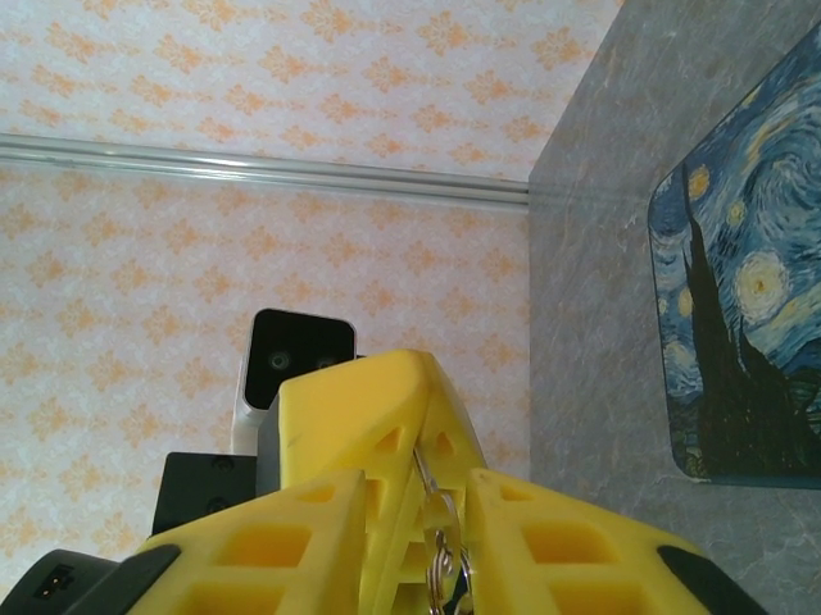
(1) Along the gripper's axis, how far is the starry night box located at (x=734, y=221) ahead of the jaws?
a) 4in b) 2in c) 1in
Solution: a)
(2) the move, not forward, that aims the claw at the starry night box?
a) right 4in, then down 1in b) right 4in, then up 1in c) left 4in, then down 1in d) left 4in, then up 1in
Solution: b)
